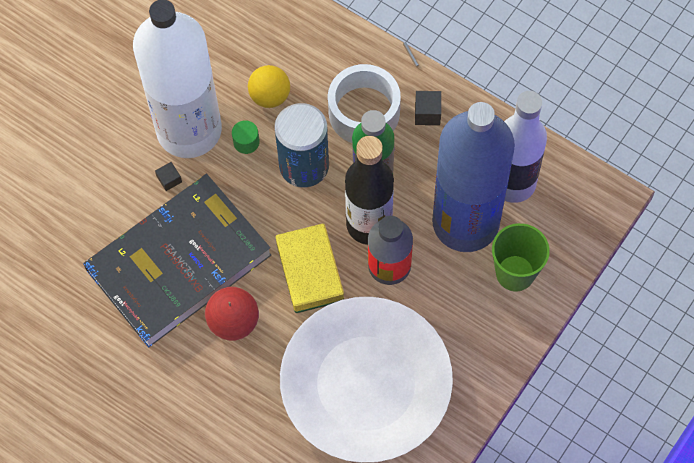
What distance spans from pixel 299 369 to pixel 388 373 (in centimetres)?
11.1

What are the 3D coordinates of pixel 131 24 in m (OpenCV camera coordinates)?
(-0.296, -0.283, 2.261)

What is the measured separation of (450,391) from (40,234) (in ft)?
1.878

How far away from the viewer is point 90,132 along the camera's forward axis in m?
2.199

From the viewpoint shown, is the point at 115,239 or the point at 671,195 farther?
the point at 671,195

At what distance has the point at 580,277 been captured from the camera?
2.113 m

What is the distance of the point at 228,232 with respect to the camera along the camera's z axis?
6.934ft

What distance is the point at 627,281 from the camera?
3103 millimetres

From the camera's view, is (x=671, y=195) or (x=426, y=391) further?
(x=671, y=195)

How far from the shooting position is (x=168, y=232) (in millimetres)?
2114

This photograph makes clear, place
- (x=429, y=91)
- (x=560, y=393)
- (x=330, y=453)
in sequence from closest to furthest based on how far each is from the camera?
(x=330, y=453) → (x=429, y=91) → (x=560, y=393)

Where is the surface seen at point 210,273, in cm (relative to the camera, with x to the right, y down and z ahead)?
(-17.4, 5.4, 209.2)

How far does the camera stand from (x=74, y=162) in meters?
2.183

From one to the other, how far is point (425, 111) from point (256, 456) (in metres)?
0.505

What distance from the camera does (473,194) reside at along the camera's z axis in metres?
1.958

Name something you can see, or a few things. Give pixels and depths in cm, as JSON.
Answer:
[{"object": "ball", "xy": [269, 86], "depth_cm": 216.2}, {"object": "bottle", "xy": [178, 81], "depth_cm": 198.4}]

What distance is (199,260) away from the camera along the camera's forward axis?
2.099m

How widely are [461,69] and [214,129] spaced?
120.8 cm
